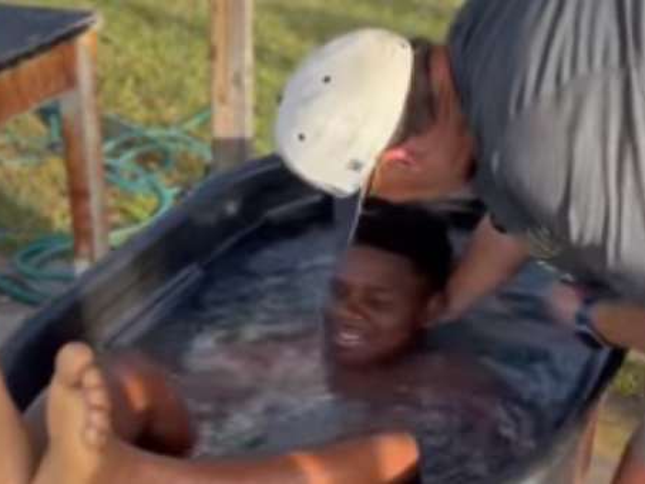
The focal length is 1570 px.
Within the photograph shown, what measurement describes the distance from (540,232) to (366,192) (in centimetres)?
22

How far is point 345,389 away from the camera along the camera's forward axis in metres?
2.30

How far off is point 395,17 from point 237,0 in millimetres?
2058

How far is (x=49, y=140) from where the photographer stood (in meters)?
4.73

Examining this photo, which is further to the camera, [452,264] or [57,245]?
[57,245]

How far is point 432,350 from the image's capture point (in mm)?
2368

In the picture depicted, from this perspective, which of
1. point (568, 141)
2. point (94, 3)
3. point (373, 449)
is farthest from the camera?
point (94, 3)

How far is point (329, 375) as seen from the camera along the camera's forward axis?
91.9 inches

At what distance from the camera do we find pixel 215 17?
3437 mm

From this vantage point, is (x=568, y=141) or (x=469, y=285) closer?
(x=568, y=141)

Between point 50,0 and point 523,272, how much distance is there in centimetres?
347

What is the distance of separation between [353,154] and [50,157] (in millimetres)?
3036

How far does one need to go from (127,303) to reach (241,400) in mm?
235

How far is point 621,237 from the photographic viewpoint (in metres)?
1.63

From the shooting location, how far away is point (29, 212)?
4275mm

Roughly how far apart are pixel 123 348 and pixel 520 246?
0.60 m

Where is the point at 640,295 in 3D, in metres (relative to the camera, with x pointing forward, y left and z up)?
(1.72, -0.35, -0.06)

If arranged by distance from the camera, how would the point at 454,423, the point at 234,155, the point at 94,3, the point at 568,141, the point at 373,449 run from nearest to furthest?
the point at 568,141, the point at 373,449, the point at 454,423, the point at 234,155, the point at 94,3

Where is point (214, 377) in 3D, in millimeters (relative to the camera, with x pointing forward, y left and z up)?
(2325, 161, -202)

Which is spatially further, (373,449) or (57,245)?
(57,245)

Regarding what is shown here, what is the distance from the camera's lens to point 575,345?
7.50ft

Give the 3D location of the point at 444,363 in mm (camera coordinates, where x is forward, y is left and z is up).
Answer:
(2356, -184, -183)

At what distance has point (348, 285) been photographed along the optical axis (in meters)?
2.30
